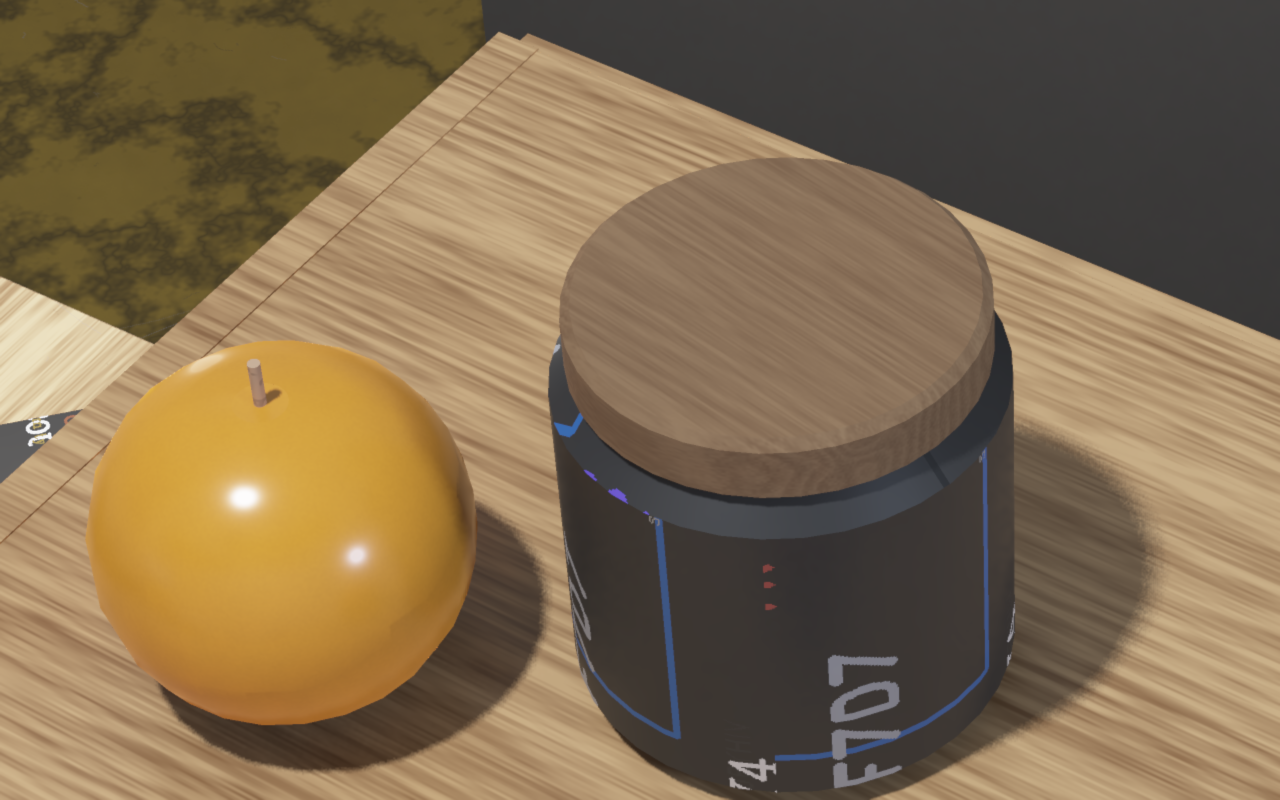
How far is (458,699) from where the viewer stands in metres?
0.844

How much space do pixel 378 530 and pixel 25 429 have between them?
785 mm

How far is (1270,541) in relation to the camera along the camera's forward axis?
86.1 cm

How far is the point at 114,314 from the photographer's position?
2.676m

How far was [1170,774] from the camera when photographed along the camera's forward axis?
81.9 centimetres

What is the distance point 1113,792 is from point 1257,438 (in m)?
0.100

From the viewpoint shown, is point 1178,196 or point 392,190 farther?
point 1178,196

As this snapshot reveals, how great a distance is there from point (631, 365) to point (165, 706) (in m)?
0.136

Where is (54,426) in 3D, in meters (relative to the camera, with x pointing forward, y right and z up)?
(1.566, -0.213, -0.010)

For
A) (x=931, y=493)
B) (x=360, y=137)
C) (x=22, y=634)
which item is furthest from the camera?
(x=360, y=137)

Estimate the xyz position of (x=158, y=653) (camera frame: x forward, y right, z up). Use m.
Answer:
(0.811, -0.091, -0.048)

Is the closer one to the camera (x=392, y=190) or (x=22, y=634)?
(x=22, y=634)

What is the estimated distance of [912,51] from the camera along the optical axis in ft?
6.051

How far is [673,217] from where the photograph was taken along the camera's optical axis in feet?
2.625

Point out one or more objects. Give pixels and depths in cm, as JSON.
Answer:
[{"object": "jar", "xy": [786, 473], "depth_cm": 76.0}]

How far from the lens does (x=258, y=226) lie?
8.946 feet

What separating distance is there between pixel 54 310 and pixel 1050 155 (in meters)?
0.435

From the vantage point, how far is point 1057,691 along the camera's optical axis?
83.6 centimetres
